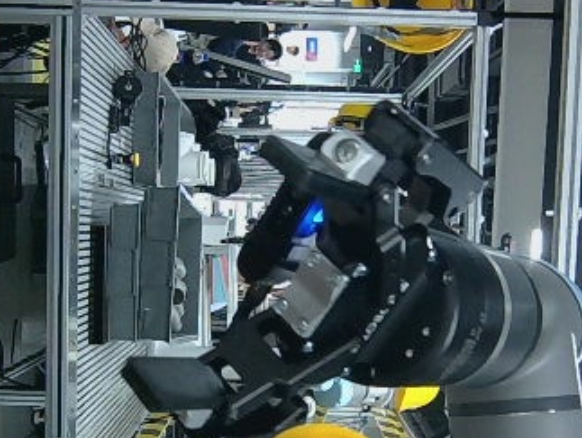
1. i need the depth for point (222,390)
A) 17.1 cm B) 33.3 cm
B)
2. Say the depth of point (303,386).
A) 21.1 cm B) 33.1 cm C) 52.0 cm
B)
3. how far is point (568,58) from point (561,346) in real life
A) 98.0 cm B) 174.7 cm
A)
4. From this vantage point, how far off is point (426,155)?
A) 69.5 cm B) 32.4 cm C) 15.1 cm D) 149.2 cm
B)
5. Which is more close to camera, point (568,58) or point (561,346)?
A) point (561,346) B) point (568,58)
A)
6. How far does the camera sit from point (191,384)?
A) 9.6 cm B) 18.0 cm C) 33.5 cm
C)
